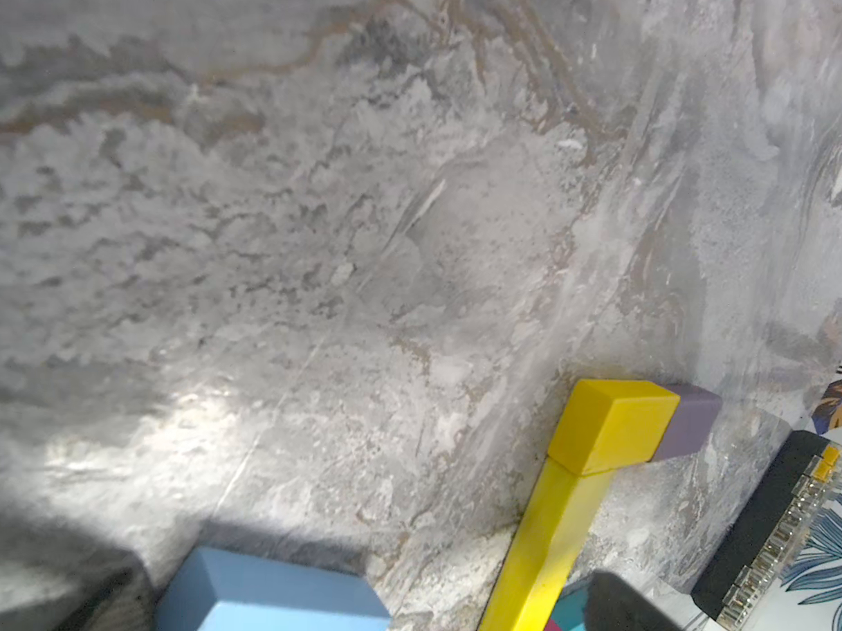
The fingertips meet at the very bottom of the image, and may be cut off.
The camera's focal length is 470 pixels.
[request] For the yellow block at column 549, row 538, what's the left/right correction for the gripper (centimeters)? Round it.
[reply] 7cm to the right
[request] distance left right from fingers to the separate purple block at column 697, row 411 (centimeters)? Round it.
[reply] 15cm to the right
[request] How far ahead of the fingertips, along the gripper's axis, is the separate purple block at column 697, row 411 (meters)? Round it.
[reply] about 0.11m
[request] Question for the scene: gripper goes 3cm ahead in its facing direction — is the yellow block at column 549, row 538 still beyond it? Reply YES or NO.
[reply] YES
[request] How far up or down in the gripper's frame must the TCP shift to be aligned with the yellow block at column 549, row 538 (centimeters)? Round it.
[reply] 5cm down
